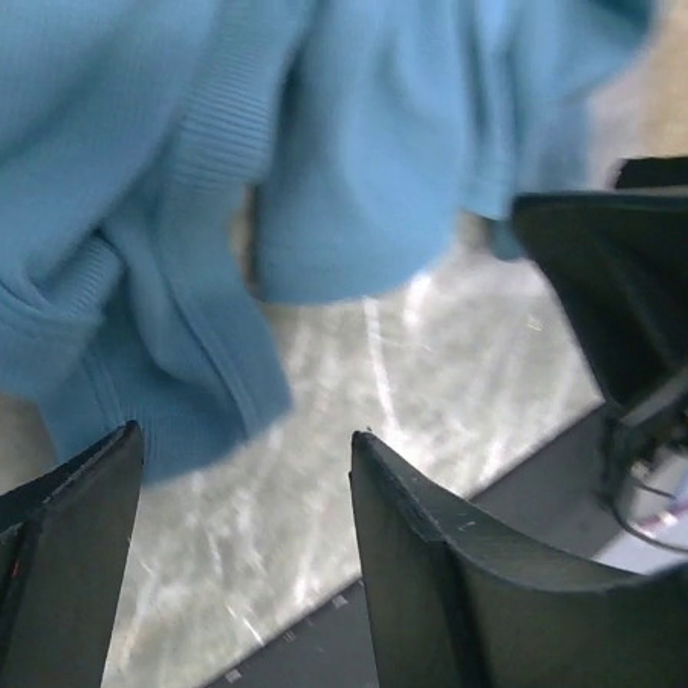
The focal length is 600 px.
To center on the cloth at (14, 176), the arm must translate left.
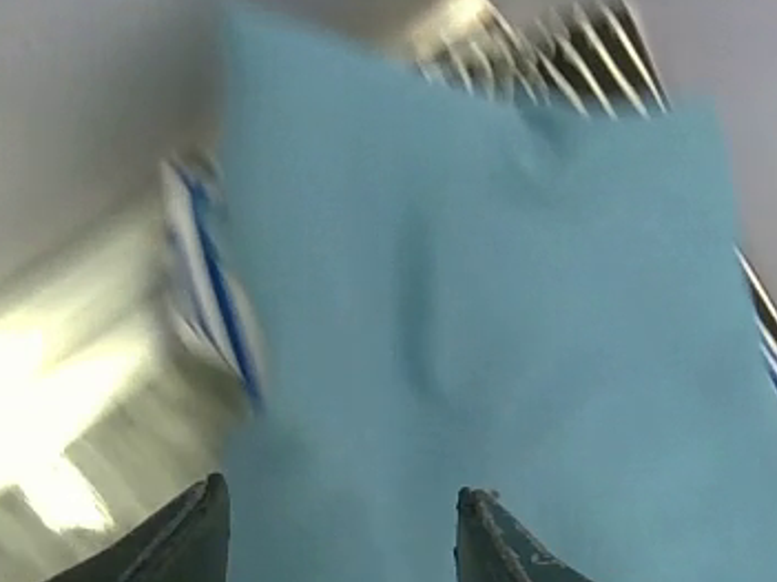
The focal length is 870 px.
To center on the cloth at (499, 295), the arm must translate right.
